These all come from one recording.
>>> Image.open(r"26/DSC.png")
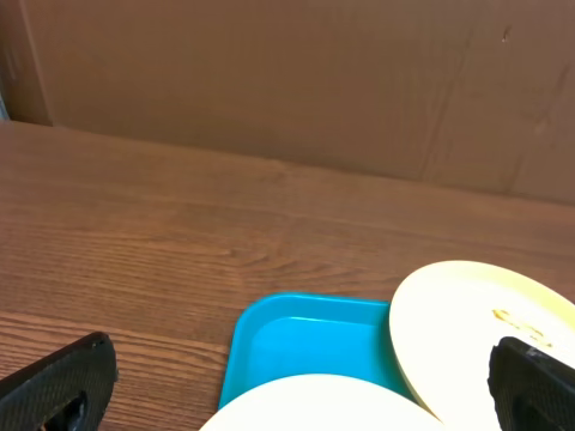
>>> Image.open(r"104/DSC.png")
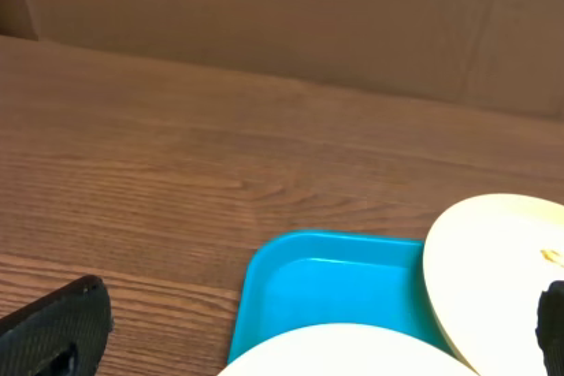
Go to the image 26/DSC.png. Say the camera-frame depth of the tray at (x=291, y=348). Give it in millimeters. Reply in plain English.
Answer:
The tray at (x=291, y=348) appears at a camera distance of 301 millimetres.
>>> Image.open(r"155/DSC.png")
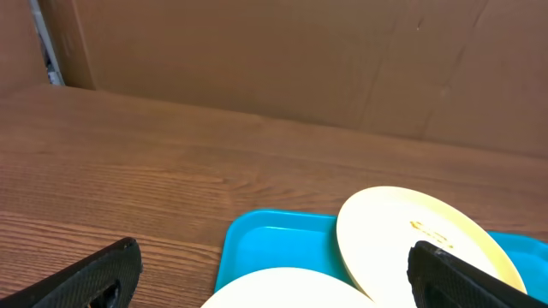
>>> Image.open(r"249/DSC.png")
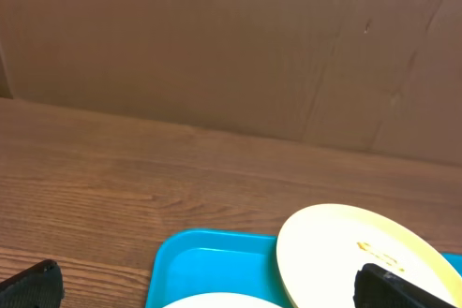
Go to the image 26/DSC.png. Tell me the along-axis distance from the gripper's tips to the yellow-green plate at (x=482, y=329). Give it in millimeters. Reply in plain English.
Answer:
The remaining forward travel before the fingers are even with the yellow-green plate at (x=482, y=329) is 177 millimetres.
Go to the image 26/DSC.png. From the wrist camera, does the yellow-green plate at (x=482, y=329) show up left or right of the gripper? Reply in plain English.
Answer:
The lateral correction needed for the yellow-green plate at (x=482, y=329) is to the right.
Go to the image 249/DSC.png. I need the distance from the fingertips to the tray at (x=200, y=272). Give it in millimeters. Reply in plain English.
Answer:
The tray at (x=200, y=272) is located 215 millimetres from the end effector's fingertips.
